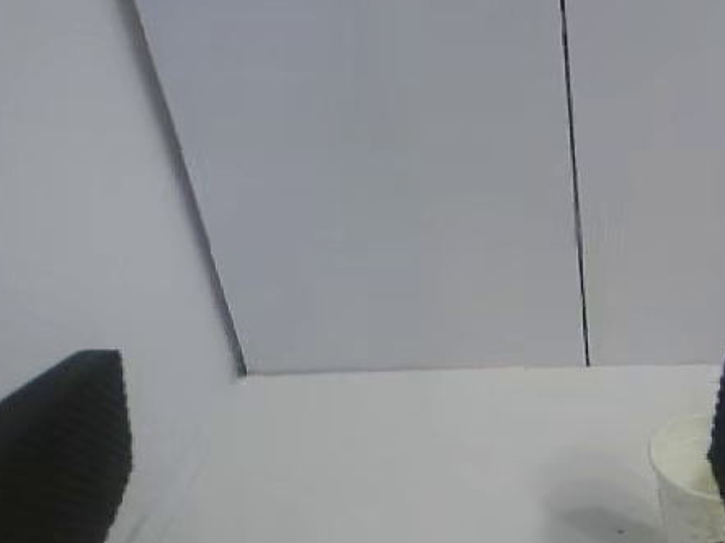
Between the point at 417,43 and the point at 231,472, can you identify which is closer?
the point at 417,43

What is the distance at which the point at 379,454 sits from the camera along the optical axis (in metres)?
0.848

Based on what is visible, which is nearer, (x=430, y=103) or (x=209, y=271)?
(x=430, y=103)

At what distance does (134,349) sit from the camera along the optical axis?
2.628ft

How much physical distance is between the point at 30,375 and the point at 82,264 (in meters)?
0.102

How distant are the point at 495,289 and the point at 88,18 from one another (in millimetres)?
458

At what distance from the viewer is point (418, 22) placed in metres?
0.735

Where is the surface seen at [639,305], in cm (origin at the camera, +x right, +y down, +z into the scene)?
(28.0, 3.5, 84.2)

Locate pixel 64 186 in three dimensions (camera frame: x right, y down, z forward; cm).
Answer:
(-24.0, -7.0, 70.5)

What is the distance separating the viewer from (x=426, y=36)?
2.427 ft

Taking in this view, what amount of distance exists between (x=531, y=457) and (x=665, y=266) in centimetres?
22.6

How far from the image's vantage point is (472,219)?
0.826 m

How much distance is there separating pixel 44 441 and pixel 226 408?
88.0cm

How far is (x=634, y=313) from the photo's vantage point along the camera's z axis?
0.848m

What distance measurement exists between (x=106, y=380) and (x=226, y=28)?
70.3 cm

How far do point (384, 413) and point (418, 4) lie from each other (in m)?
0.425

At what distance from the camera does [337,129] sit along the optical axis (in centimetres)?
80.5

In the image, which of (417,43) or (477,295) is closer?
(417,43)

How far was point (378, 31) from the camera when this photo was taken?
0.747 m

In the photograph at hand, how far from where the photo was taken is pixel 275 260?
0.898m

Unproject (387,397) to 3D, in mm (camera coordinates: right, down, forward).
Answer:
(28, 135, 927)
